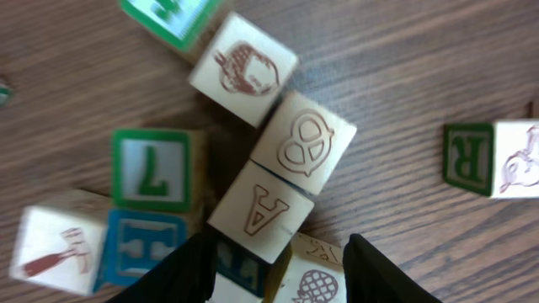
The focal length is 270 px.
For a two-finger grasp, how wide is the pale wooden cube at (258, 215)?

around 1.2 in

